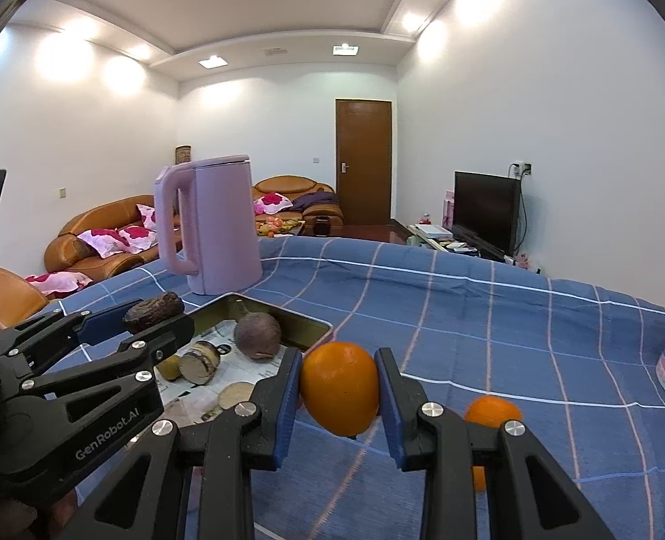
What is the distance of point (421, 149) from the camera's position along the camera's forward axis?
305.2cm

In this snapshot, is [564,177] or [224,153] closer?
[564,177]

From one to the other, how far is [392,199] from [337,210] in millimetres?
1385

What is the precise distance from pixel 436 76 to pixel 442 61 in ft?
0.71

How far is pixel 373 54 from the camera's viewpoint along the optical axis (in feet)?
10.58

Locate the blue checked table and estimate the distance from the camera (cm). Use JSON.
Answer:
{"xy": [492, 316], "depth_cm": 31.7}

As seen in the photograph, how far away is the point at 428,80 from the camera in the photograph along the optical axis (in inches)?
99.48

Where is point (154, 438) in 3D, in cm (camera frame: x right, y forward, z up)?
(-4.9, 5.4, -4.5)

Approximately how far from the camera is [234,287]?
17.14 inches

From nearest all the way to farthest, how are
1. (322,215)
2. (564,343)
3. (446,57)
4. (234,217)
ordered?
(564,343), (234,217), (446,57), (322,215)

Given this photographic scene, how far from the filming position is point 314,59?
345.2 cm

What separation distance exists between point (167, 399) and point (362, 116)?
4515 millimetres

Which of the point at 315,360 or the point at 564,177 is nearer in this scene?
the point at 315,360

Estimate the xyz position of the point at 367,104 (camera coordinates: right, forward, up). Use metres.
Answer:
(0.542, 3.836, 2.607)

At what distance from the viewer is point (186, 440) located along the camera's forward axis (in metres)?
0.06

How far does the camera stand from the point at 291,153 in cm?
402.4

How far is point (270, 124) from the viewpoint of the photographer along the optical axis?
3.86 metres

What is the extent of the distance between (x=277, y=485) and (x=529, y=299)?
35.8 cm
